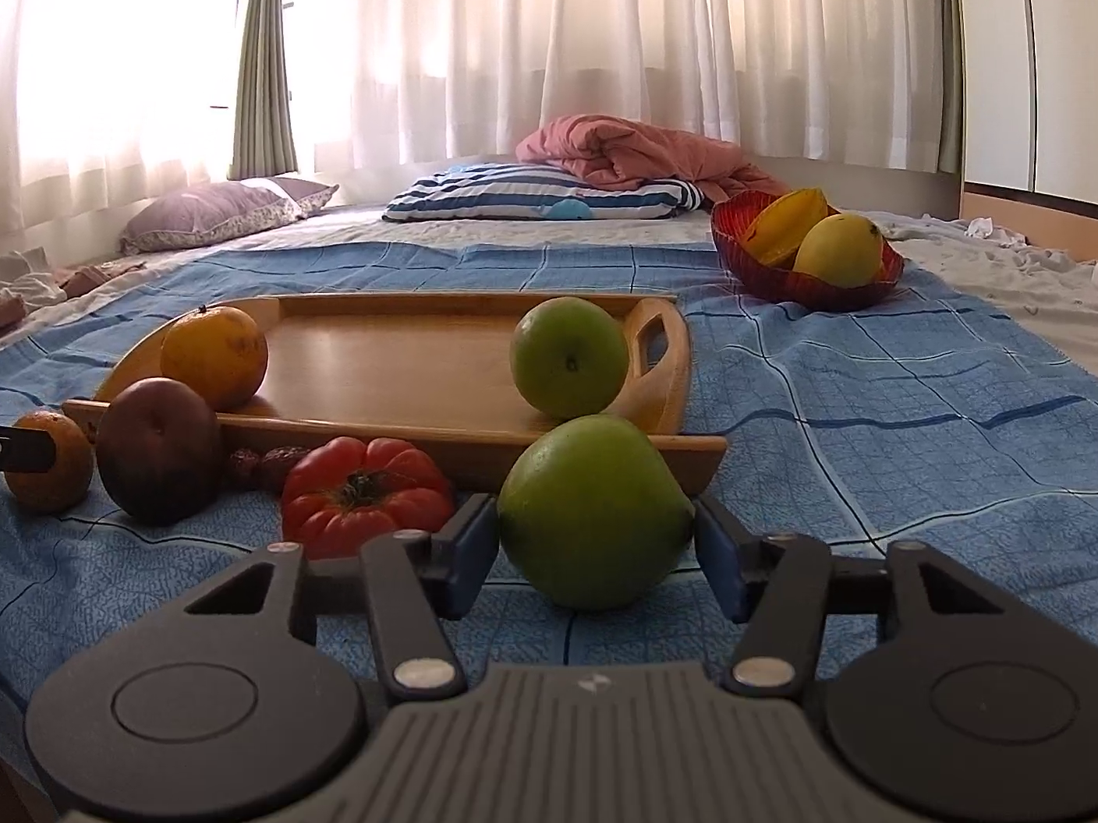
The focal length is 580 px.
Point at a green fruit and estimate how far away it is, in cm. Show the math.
Position in the image: (566, 353)
Opposite edges: (511, 369), (626, 345)
Size in pixels = √((626 − 511)² + (369 − 345)²) = 117 px
Actual size ≈ 5.5 cm
Distance = focal length × actual size / size in pixels = 580 × 5.5 / 117 = 27.3 cm
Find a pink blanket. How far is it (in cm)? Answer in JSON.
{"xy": [614, 153], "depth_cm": 120.6}
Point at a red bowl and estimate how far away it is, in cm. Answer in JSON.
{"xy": [766, 283], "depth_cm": 54.7}
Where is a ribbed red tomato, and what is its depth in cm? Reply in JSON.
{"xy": [350, 490], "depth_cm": 17.2}
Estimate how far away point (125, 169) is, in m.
1.096
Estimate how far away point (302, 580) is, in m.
0.077
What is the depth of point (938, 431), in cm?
27.8
